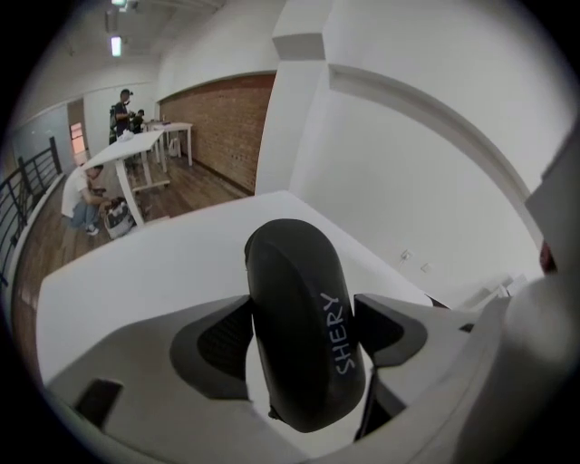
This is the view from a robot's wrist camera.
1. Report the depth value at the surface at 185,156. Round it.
~2.29 metres.
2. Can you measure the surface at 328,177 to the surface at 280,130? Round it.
~0.58 metres.
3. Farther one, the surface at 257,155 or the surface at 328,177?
The surface at 257,155.
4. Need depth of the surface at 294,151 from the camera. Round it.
~1.00 metres.
